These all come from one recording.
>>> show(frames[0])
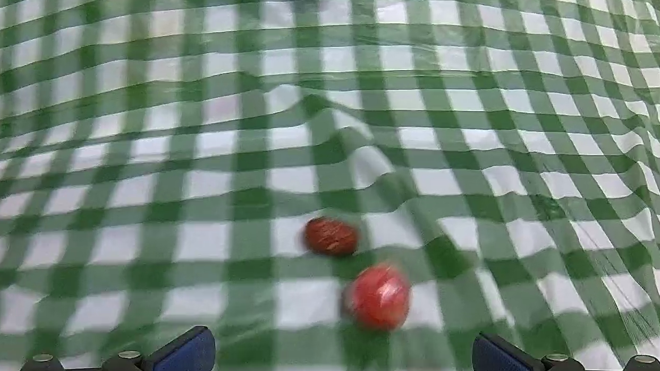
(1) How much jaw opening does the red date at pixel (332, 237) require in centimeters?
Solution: 2.3
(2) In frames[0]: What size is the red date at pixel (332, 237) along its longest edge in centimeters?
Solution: 3.4
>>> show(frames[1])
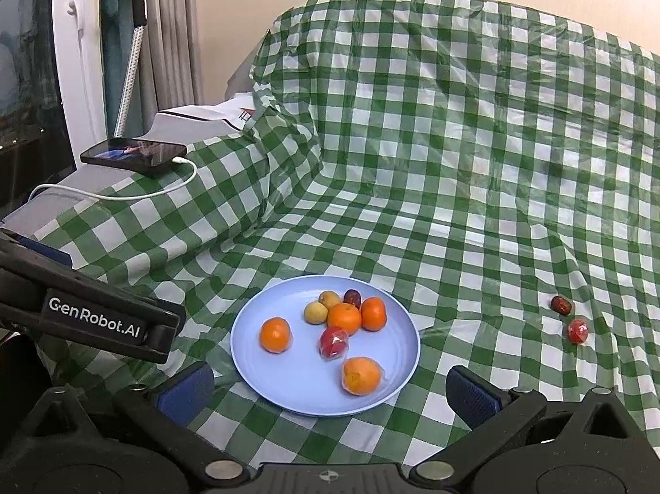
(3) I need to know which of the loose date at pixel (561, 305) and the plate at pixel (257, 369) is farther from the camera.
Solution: loose date
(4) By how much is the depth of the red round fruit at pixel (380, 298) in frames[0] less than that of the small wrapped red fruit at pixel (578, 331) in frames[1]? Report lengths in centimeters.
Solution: 19.1
